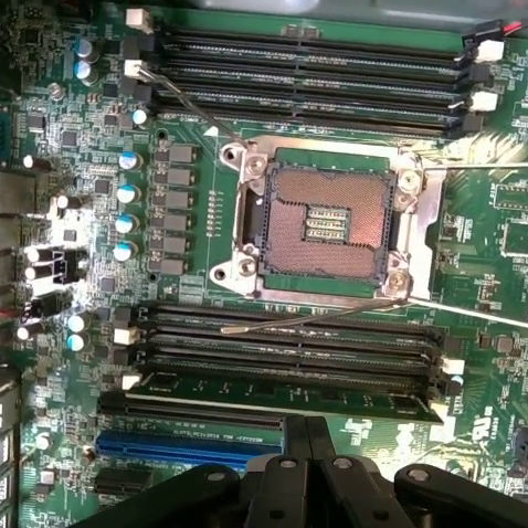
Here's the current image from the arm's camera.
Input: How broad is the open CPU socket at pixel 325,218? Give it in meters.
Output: About 0.086 meters
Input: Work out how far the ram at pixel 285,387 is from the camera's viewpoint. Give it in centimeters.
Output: About 20.3 centimeters
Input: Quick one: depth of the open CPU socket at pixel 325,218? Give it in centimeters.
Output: About 20.4 centimeters
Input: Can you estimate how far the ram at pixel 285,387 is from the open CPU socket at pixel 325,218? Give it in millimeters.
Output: About 81 millimeters
